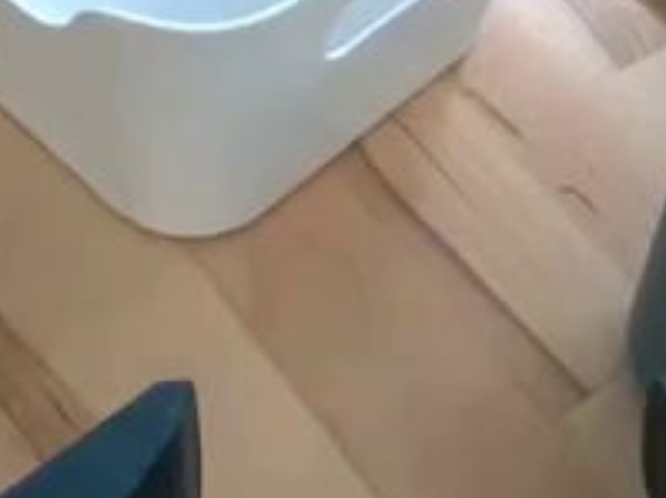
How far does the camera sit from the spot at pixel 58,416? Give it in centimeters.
23.4 cm
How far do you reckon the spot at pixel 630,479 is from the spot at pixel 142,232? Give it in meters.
0.127 m
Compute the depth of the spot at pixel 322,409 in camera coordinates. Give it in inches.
9.5 in
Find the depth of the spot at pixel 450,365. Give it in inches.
9.9 in
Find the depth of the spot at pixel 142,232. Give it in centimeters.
26.3 cm
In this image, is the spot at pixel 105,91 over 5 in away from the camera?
Yes
